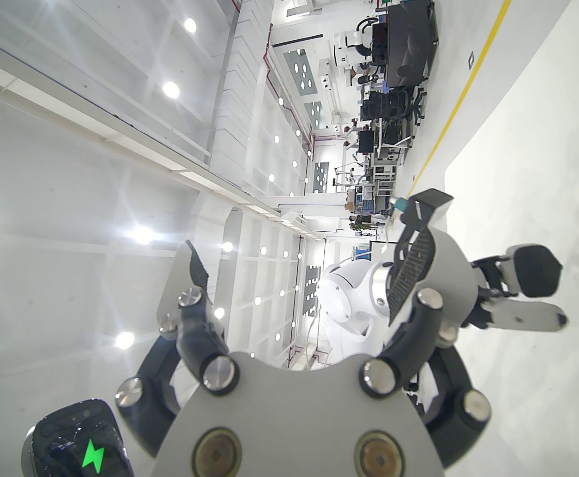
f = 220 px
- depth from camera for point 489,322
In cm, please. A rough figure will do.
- 20 centimeters from the camera.
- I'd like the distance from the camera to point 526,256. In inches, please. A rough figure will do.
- Its depth is about 8 inches.
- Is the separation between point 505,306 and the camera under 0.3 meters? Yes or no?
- Yes.
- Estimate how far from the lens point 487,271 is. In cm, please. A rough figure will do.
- Estimated at 24 centimeters.
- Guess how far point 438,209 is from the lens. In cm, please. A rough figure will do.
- About 23 centimeters from the camera.
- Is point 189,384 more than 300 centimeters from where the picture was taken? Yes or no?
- Yes.
